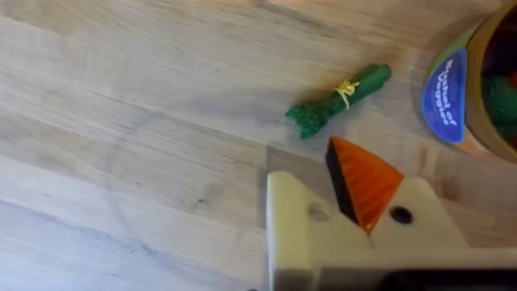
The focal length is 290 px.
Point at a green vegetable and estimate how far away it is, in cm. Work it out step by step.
Position in the image: (339, 100)
Edge pixels: (297, 125), (387, 64)
Size in the image = sqrt((387 - 297)^2 + (125 - 64)^2) = 109 px
True size ≈ 11.0 cm
Depth = focal length * true size / size in the image = 290 * 11.0 / 109 = 29.3 cm
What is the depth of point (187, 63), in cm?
31.9
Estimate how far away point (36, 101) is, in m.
0.323
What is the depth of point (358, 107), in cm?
31.1
